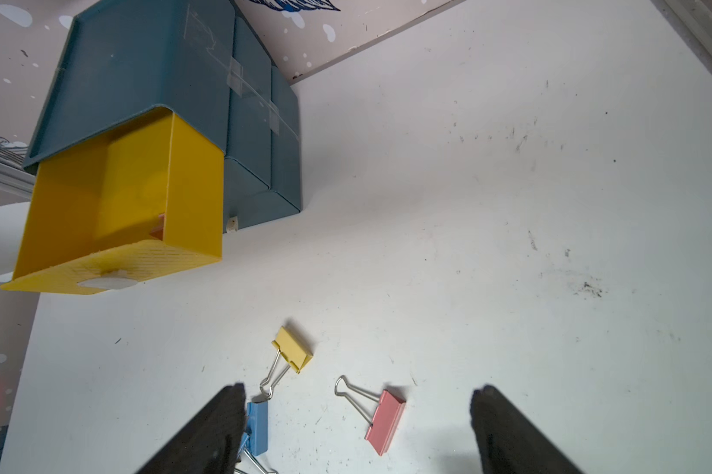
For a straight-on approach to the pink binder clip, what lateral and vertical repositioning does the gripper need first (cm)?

Right: 3 centimeters / down: 21 centimeters.

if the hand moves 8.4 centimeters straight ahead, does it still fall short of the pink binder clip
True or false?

True.

